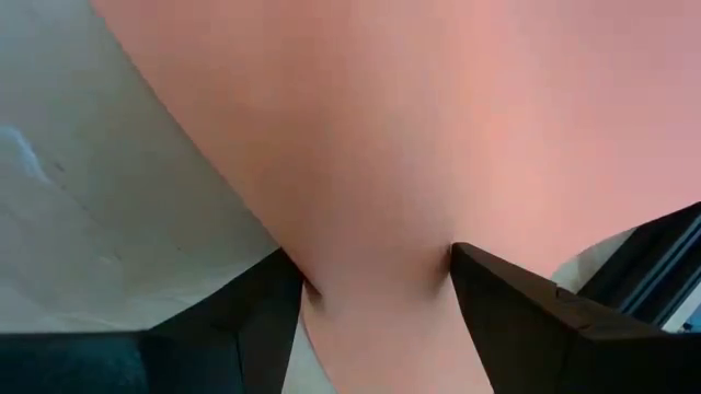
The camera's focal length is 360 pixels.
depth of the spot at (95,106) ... 7.4 centimetres
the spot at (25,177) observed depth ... 7.2 centimetres
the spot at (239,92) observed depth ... 8.8 centimetres
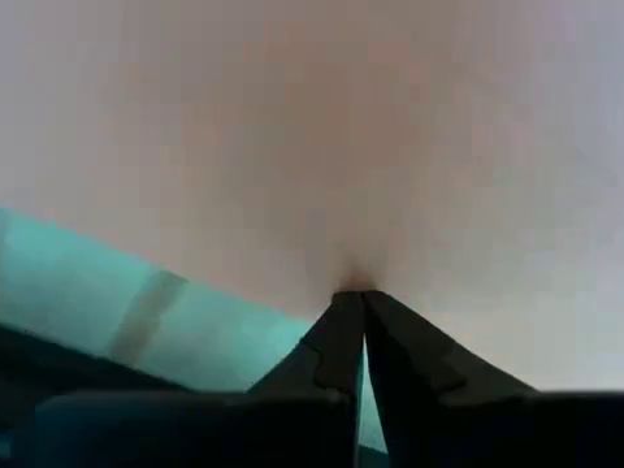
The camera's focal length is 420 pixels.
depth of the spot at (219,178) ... 8.5 centimetres
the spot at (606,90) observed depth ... 7.4 centimetres
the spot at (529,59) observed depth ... 7.2 centimetres
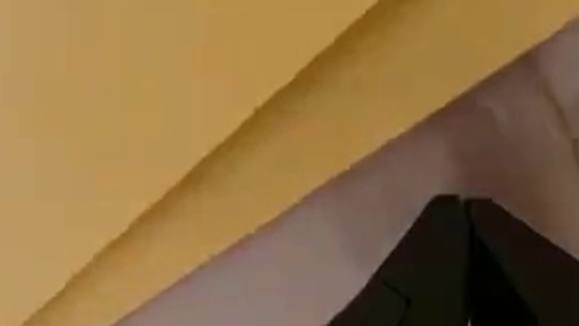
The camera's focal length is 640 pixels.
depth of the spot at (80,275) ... 12.9 centimetres
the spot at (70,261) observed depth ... 12.8 centimetres
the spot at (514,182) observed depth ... 10.3 centimetres
